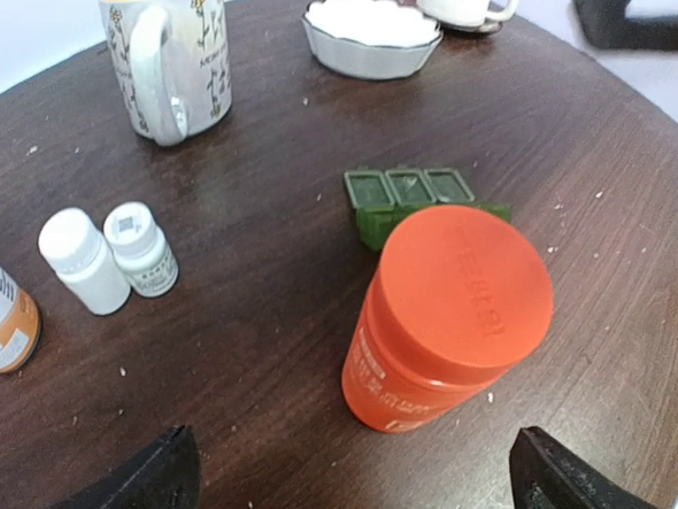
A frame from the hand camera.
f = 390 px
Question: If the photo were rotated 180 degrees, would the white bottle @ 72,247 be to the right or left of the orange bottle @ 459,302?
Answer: Right

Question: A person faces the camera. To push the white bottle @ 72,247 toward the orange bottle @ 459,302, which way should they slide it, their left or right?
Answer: Left

